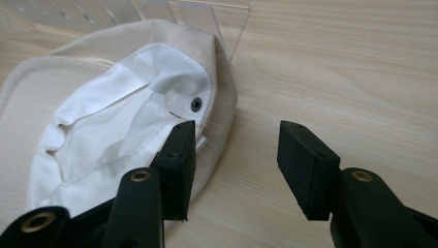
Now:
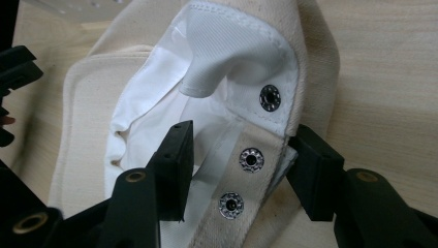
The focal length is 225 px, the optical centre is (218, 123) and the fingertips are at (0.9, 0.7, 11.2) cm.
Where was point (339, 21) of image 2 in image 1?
[242, 78]
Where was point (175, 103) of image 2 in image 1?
[123, 109]
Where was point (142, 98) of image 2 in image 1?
[92, 101]
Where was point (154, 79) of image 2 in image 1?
[109, 87]
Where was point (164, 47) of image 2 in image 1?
[125, 65]
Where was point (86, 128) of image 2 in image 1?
[21, 118]
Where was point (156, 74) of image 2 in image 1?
[112, 84]
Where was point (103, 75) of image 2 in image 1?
[60, 74]
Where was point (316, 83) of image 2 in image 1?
[224, 107]
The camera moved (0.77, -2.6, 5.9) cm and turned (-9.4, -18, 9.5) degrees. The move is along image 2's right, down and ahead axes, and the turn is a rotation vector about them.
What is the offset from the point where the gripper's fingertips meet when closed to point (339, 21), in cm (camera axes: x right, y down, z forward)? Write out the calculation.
Match in image 1: (242, 78)
Lens distortion: small
With the camera's turn undone = (242, 78) rotated by (9.4, 18, -9.5) degrees = (309, 22)
Shift in x = 309 - 339 = -30 px
Pixels from centre = 309 - 218 = 91 px
Depth = (focal length * move right - pixels from centre * move ahead) / shift = (225 * 0.77 - 91 * 5.9) / (-30) = (173.25 - 536.9) / (-30) = -363.65 / (-30) = 12.1 cm
Right of the camera = (x - centre x) * depth / focal length = (339 - 218) * 12.1 / 225 = 6.5 cm
Down from the camera = (y - centre y) * depth / focal length = (21 - 123) * 12.1 / 225 = -5.5 cm
From the fingertips = (right, down, depth) - fingertips = (6.5, -5.5, 12.1) - (0.9, 0.7, 11.2) = (5.6, -6.2, 0.9) cm
Is that point where the fingertips would close? no
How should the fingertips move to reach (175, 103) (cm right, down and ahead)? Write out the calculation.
Match in image 1: (123, 109)
Lens distortion: small
With the camera's turn undone = (123, 109) rotated by (9.4, 18, -9.5) degrees = (194, 83)
Shift in y = 83 - 103 = -20 px
Pixels from centre = 83 - 123 = -40 px
Depth = (focal length * move down - pixels from centre * move ahead) / shift = (225 * (-2.6) - (-40) * 5.9) / (-20) = (-585 - (-236)) / (-20) = -349 / (-20) = 17.4 cm
Right of the camera = (x - centre x) * depth / focal length = (175 - 218) * 17.4 / 225 = -3.3 cm
Down from the camera = (y - centre y) * depth / focal length = (103 - 123) * 17.4 / 225 = -1.5 cm
From the fingertips = (right, down, depth) - fingertips = (-3.3, -1.5, 17.4) - (0.9, 0.7, 11.2) = (-4.2, -2.2, 6.2) cm
Is that point where the fingertips would close? no
